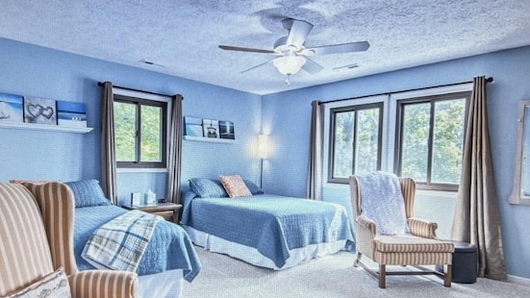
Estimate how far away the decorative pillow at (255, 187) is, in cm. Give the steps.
Endpoints: (245, 179), (259, 194)
Actual span ~ 35.4 cm
Span in pixels = sqrt((259 - 245)**2 + (194 - 179)**2) = 21 px
Focal length ~ 320 px
Distance from the camera = focal length * actual span / span in pixels = 320 * 35.4 / 21 = 539.4 cm
